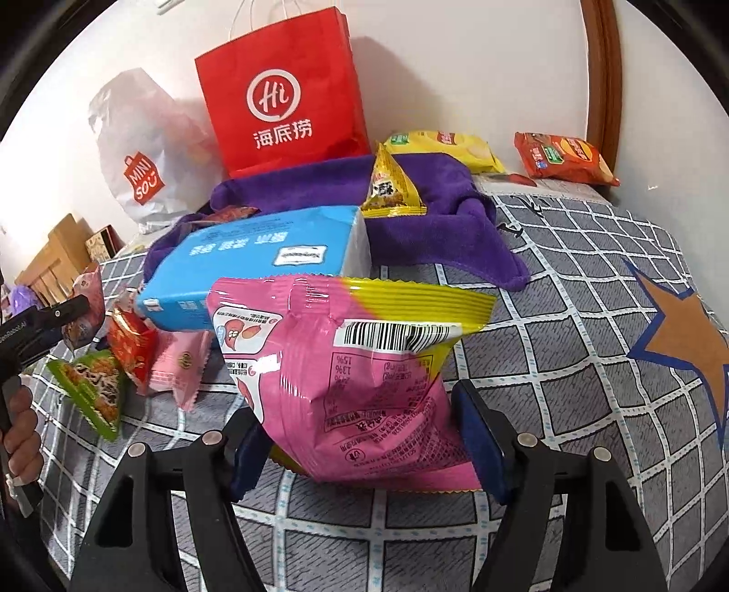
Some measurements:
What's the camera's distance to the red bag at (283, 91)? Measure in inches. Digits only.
11.5

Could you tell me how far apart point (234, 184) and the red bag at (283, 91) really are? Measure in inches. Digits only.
6.4

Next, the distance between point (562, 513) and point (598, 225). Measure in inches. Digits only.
11.8

